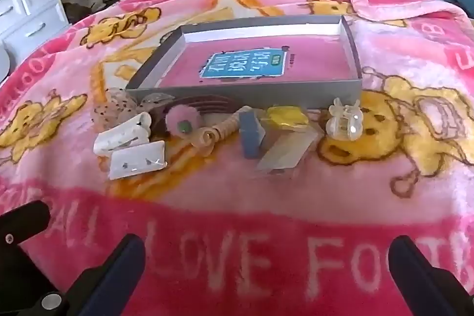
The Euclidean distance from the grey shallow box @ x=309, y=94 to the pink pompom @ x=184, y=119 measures 14.3 cm.
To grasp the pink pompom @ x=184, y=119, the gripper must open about 3.9 cm.
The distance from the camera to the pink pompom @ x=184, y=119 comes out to 30.9 cm.
